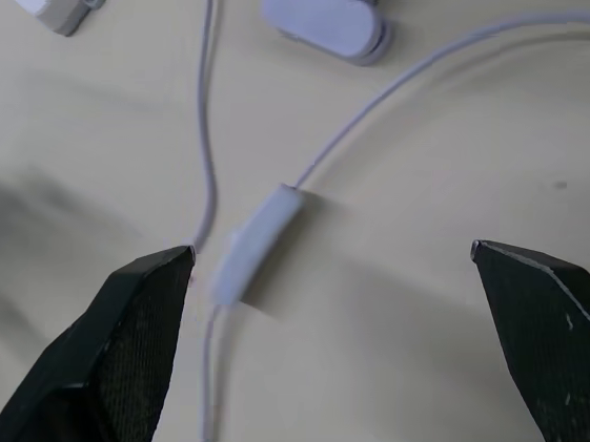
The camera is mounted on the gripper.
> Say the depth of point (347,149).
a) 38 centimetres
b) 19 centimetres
b
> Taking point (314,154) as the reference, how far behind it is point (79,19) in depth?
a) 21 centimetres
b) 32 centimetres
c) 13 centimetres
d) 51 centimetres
c
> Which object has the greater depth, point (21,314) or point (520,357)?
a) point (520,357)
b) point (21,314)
b
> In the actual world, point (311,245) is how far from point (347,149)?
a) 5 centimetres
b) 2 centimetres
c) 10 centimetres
a
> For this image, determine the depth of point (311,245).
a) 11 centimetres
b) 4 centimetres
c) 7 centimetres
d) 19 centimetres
d
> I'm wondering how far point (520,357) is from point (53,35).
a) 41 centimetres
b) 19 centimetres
a
